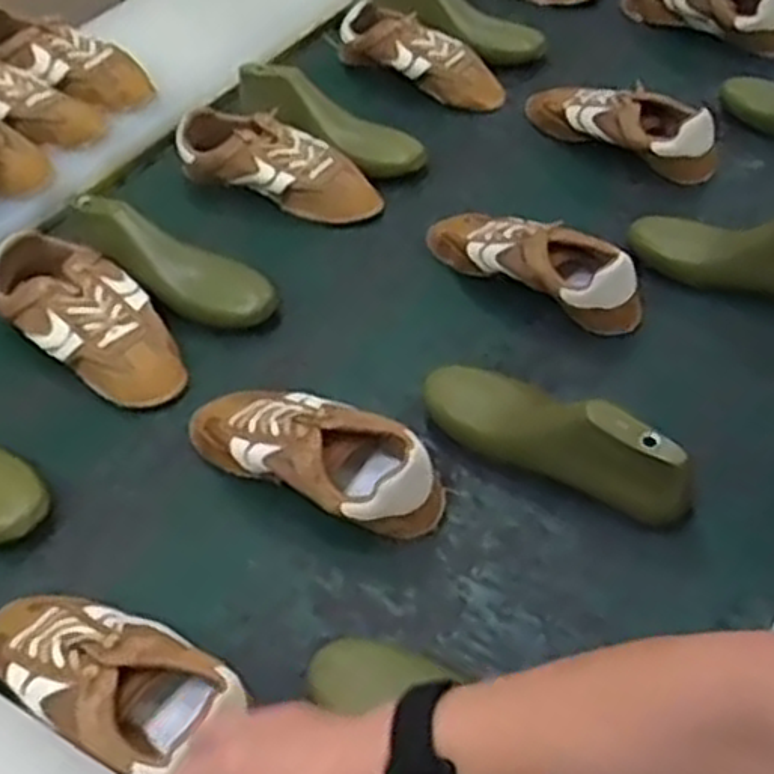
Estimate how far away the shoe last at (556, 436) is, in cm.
80.7
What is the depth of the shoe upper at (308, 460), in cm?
80.8
